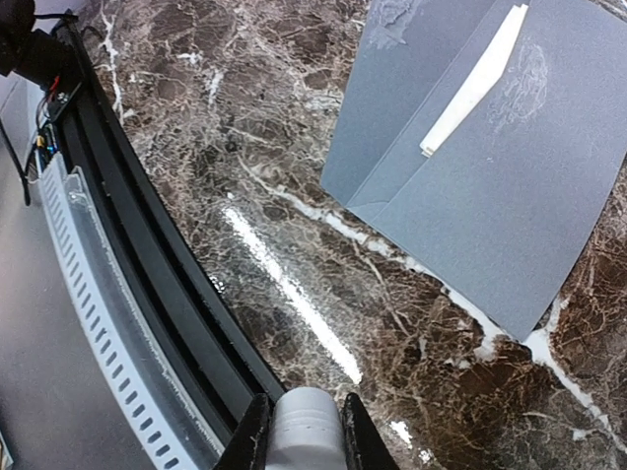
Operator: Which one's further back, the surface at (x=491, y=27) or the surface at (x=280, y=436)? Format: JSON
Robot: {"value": "surface at (x=491, y=27)"}
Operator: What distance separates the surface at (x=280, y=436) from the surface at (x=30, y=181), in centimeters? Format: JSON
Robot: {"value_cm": 40.4}
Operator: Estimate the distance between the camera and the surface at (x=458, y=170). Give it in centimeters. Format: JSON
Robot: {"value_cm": 15.3}
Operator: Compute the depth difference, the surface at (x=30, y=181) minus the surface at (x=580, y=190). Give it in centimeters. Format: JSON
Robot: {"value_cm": 16.2}
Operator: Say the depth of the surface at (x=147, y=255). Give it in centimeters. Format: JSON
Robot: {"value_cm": 21.0}
